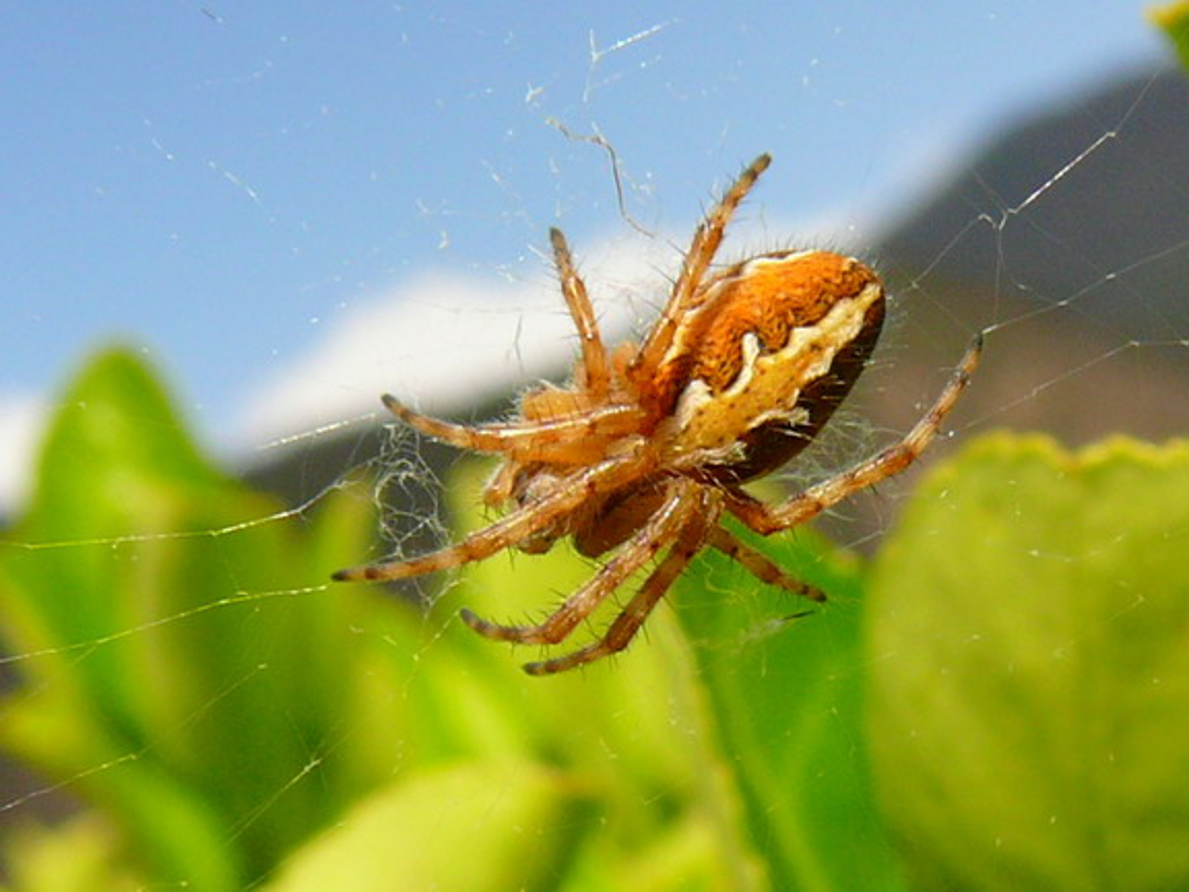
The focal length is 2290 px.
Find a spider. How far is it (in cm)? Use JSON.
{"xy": [676, 428], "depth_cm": 5.0}
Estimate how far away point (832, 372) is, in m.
0.047
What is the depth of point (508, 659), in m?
0.050
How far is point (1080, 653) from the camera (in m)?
0.039
